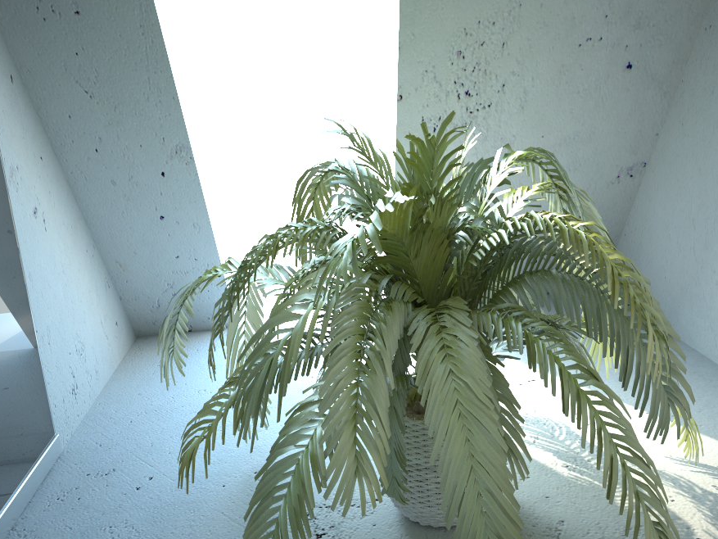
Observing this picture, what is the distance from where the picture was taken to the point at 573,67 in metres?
2.25

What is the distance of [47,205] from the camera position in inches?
86.1

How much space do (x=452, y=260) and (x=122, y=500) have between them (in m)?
1.02

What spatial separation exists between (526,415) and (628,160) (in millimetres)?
1083

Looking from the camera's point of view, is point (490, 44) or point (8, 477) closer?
point (8, 477)

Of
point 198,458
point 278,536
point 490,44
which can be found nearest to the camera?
point 278,536

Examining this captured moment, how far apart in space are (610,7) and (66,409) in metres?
2.00

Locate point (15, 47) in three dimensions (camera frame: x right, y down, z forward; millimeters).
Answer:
(-940, -607, 1992)

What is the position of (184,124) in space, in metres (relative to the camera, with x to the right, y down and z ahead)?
(-0.54, -0.45, 2.26)

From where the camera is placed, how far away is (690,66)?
7.46ft

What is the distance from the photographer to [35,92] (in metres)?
2.11

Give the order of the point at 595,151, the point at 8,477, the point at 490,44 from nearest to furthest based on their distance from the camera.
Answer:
1. the point at 8,477
2. the point at 490,44
3. the point at 595,151

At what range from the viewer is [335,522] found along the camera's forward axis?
5.42ft

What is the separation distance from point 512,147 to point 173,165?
1146 mm

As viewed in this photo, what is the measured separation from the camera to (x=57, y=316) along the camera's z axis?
218 centimetres

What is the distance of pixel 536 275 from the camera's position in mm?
1369

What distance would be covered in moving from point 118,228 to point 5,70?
73 cm

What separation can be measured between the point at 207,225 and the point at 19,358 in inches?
35.0

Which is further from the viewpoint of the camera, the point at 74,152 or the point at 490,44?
the point at 74,152

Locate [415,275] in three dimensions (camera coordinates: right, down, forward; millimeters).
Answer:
(113, 12, 1454)

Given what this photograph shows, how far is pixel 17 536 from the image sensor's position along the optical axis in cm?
171

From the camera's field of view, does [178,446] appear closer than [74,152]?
Yes

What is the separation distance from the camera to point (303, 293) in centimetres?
133
